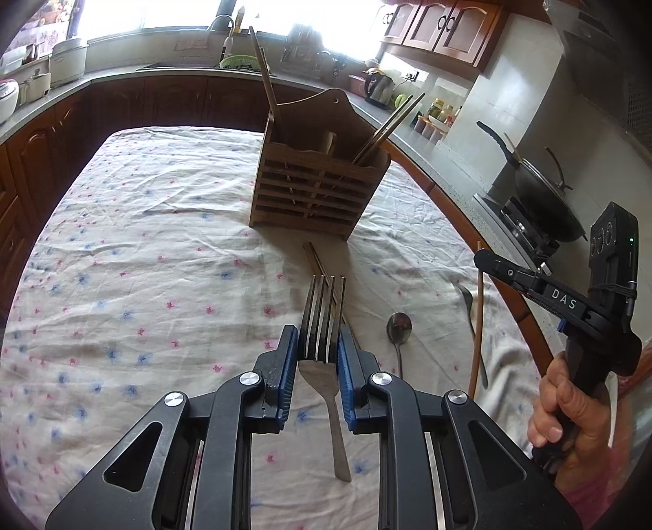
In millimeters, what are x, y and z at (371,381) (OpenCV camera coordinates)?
(19, 37, 75)

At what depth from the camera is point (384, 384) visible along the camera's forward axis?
7.4cm

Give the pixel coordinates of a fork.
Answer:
(324, 326)

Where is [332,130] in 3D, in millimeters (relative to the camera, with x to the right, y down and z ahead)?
(24, -173, 283)

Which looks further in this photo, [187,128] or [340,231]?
[187,128]

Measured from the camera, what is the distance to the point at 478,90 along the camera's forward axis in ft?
2.26

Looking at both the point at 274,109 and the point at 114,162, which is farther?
the point at 114,162

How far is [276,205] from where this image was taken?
0.29 meters

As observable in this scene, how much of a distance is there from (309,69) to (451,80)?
91.8 cm

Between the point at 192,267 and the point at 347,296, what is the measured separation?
17.5 centimetres

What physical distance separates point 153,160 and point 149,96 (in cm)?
104.2

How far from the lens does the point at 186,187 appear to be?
321 mm

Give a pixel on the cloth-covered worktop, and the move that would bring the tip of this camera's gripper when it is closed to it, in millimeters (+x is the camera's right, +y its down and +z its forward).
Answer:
(143, 253), offset (-186, -50, 99)

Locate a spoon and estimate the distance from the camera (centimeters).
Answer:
[398, 330], 26.2 centimeters

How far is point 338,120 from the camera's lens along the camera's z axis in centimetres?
27.6

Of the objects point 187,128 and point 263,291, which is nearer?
point 263,291

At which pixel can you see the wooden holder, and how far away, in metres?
[314,184], 0.280 metres

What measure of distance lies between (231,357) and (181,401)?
0.14 meters

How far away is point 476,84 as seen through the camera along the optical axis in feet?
2.26

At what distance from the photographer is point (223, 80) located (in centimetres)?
95.4

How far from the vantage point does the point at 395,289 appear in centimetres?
32.1
